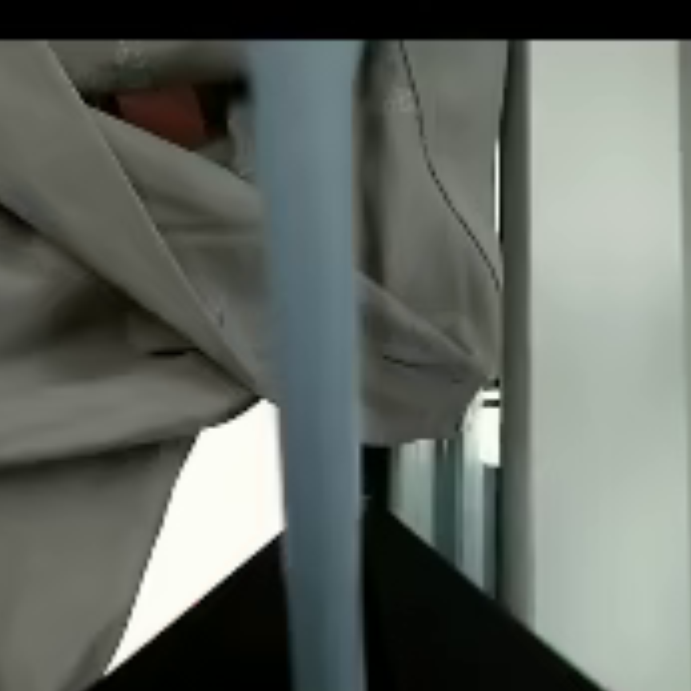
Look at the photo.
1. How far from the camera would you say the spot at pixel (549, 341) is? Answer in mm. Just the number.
306
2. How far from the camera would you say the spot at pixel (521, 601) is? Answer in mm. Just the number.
292
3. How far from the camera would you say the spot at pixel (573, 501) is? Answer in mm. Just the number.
303
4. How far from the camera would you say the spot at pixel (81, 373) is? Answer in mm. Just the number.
245
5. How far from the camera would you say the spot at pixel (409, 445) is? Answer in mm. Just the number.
281
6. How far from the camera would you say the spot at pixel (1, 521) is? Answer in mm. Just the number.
233
